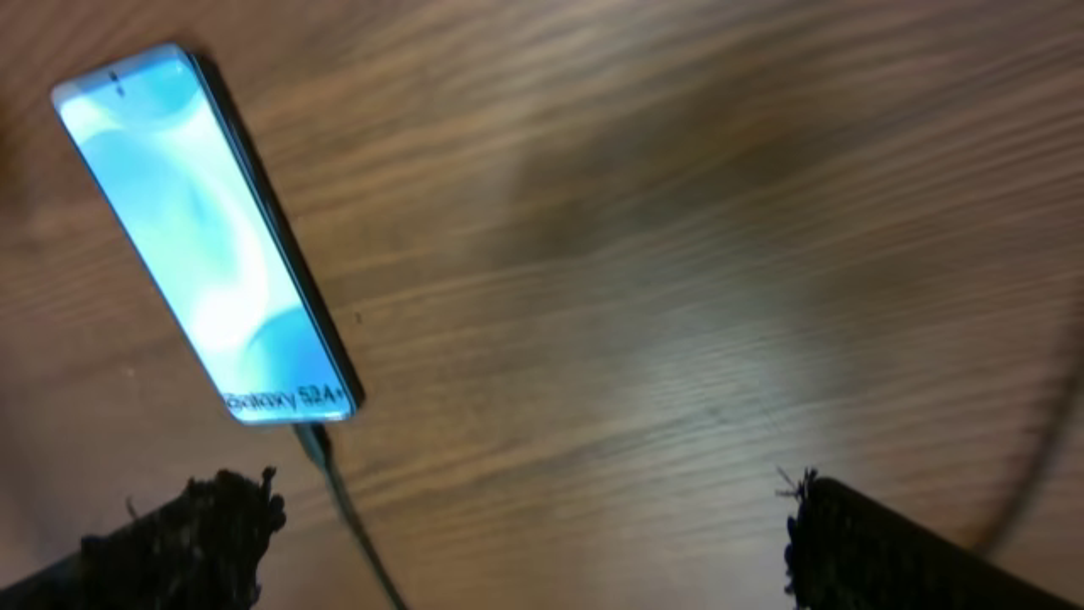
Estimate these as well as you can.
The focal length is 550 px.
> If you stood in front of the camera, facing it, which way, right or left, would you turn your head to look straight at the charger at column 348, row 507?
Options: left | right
right
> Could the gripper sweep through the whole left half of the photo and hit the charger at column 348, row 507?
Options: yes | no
yes
